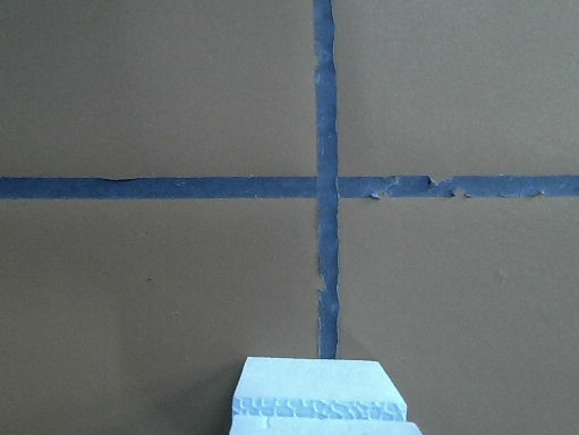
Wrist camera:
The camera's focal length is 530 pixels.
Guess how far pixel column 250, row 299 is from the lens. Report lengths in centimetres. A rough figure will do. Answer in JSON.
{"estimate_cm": 24}
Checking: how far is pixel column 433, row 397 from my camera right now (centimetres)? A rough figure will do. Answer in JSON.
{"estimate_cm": 24}
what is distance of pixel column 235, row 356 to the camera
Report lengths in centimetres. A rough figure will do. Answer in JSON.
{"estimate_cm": 24}
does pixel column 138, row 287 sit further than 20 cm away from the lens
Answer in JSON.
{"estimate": true}
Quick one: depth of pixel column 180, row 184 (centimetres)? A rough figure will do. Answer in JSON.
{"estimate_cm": 24}
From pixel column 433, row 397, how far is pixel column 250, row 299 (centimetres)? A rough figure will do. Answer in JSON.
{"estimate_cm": 9}
